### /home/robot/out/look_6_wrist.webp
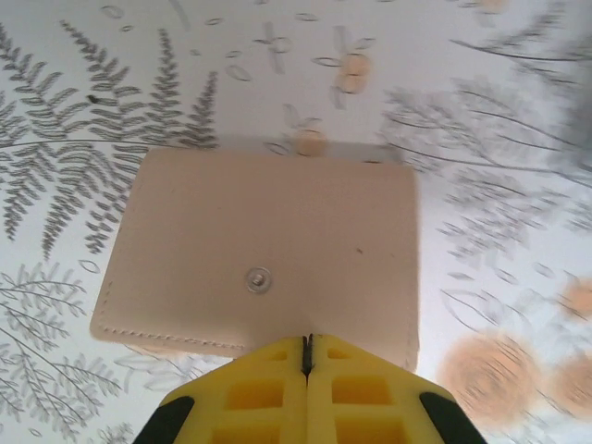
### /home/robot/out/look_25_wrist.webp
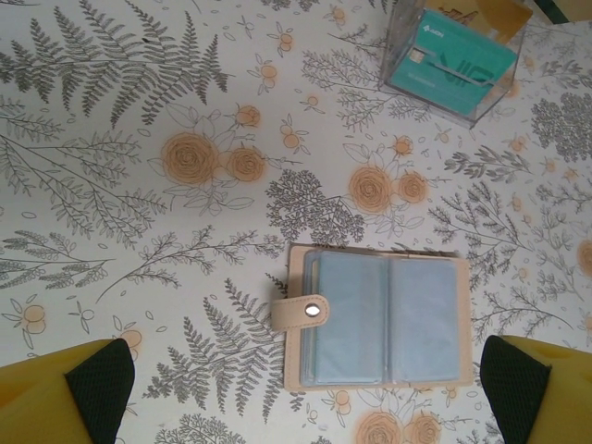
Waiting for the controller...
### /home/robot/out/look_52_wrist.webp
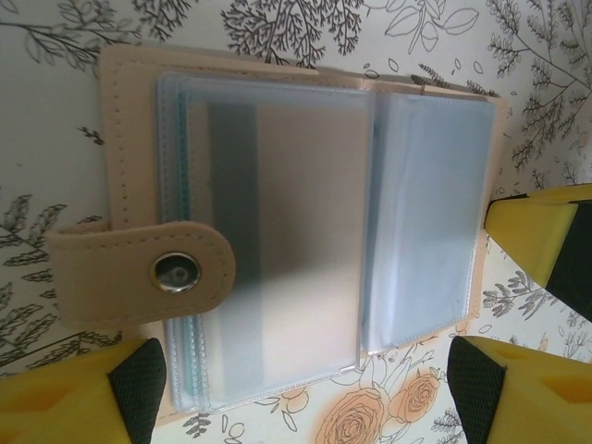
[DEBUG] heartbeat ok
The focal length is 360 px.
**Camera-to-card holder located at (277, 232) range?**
4.2 inches.

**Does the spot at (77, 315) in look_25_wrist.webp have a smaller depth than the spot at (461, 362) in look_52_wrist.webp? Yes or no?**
No.

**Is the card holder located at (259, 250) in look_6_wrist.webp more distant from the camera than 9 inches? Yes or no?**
No.

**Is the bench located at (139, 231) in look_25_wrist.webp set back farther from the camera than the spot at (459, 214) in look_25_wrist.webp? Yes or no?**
No.

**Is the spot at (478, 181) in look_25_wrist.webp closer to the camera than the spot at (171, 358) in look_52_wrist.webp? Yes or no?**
No.

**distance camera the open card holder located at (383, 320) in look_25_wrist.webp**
10.9 inches.

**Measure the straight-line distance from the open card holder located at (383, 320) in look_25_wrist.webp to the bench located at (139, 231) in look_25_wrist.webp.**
7.5 inches.

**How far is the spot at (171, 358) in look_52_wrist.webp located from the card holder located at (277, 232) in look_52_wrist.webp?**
1.9 inches.

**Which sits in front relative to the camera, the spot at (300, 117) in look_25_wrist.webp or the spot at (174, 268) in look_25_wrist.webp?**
The spot at (174, 268) in look_25_wrist.webp.

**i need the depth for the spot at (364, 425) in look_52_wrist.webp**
6.3 inches.

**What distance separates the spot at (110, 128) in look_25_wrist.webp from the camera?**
9.8 inches.

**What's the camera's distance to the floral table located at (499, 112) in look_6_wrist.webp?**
5.7 inches.

